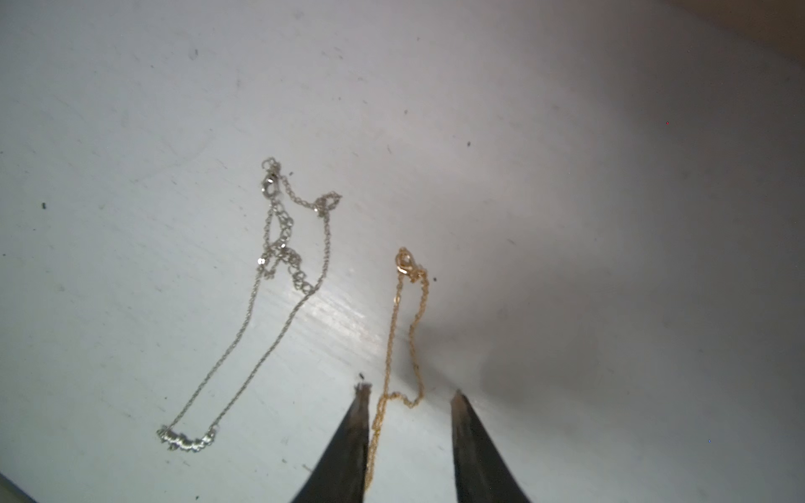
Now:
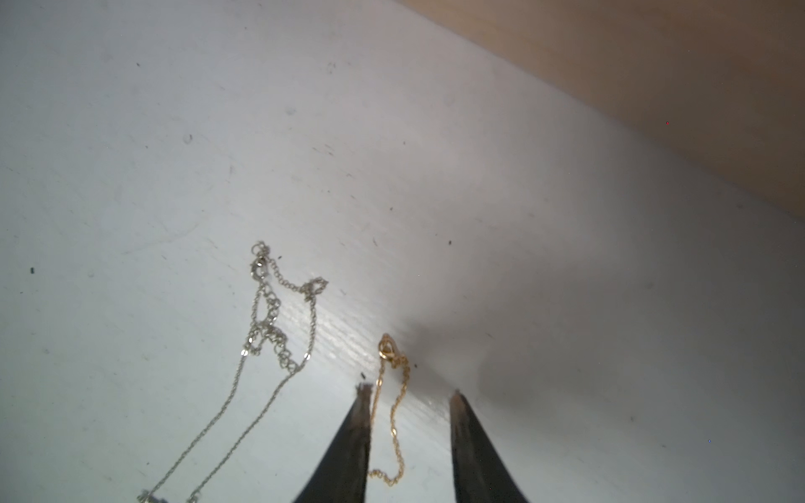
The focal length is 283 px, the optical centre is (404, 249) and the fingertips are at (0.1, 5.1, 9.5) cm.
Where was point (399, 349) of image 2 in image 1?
[416, 262]
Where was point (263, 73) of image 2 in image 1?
out of view
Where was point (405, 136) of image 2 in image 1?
[420, 31]
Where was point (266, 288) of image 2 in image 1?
[278, 207]
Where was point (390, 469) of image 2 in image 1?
[409, 391]
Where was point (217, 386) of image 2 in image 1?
[232, 314]
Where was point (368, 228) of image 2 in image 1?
[382, 134]
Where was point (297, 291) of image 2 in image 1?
[309, 208]
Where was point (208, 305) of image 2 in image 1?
[219, 229]
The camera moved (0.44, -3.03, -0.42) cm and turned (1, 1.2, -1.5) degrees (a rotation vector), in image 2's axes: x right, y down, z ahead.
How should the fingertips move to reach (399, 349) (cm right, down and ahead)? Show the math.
Match in image 1: (416, 262)
Lens distortion: small
Corrected for the turn = (416, 262) rotated by (-1, -1.2, 1.5) degrees = (410, 267)
Shift in y = 267 - 349 = -82 px
Pixels from centre = 267 - 249 = 18 px
Depth = (focal length * move down - pixels from centre * move ahead) / shift = (283 * (-3.03) - 18 * (-0.42)) / (-82) = (-857.49 - (-7.56)) / (-82) = -849.93 / (-82) = 10.4 cm
Right of the camera: about -0.2 cm
Down from the camera: about 3.4 cm
Offset = (right, down, depth) - fingertips = (-0.2, 3.4, 10.4) - (0.1, 5.1, 9.5) = (-0.3, -1.7, 0.9) cm
If I closed now, would that point be between the fingertips? no
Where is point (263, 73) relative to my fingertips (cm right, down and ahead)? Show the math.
Match in image 1: out of view, so can't triangulate
Depth by eye: about 10.8 cm
Right of the camera: about -5.4 cm
Down from the camera: about -6.3 cm
Offset = (right, down, depth) - fingertips = (-5.4, -6.3, 10.8) - (0.1, 5.1, 9.5) = (-5.5, -11.4, 1.3) cm
If I closed now, would that point be between the fingertips? no
